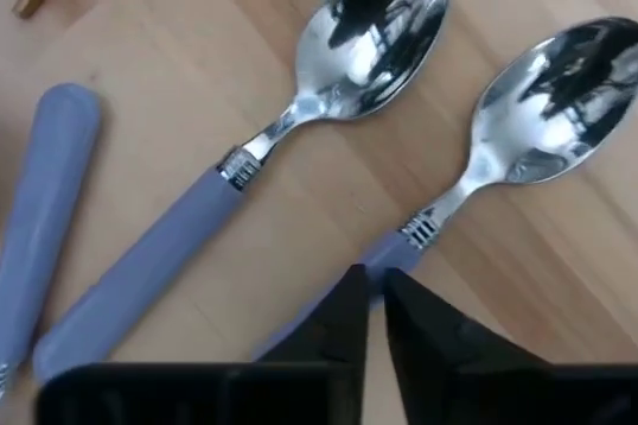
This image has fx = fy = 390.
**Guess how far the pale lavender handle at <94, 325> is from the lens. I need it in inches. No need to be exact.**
about 4 in

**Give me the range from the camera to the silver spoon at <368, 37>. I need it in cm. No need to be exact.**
about 10 cm

